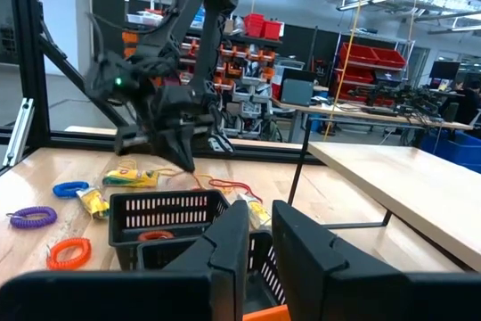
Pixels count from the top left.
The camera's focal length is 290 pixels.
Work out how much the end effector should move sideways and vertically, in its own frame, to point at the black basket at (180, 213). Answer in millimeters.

85 mm to the left, 164 mm down

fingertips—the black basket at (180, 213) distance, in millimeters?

~330 mm

